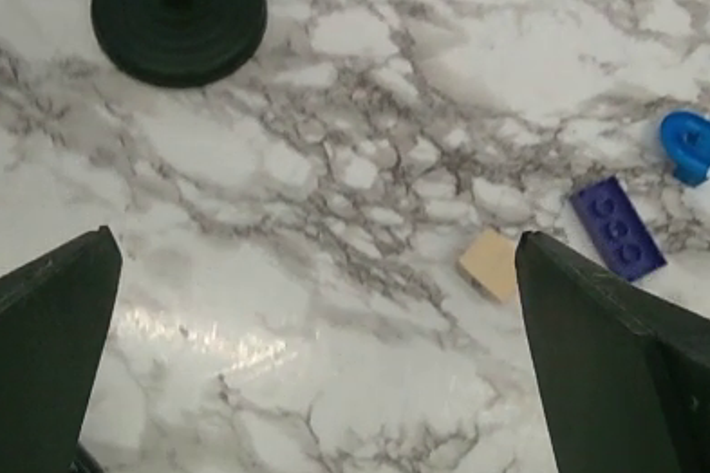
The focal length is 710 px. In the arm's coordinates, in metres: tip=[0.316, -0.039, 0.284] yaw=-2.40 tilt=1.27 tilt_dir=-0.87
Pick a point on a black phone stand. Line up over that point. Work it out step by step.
Black phone stand: at (179, 26)
Where the gripper would land: (274, 377)
Gap right in the picture ~ -0.067 m
Gap up in the picture ~ 0.209 m
Picture right, in the arm's axes = (cos(yaw), sin(yaw)) = (cos(-2.40), sin(-2.40)) = (-0.737, -0.675)
Picture up, in the arm's axes = (-sin(yaw), cos(yaw)) = (0.675, -0.737)
Move = gap right * picture right + gap up * picture up = -0.067 * (-0.737, -0.675) + 0.209 * (0.675, -0.737) = (0.190, -0.109) m
Goal = tip + move = (0.316, -0.039) + (0.190, -0.109) = (0.506, -0.148) m
Distance to move = sqrt(0.190**2 + (-0.109)**2) = 0.219 m
Lined up before the move (within 0.02 m)? 0.219 >= 0.02, so no
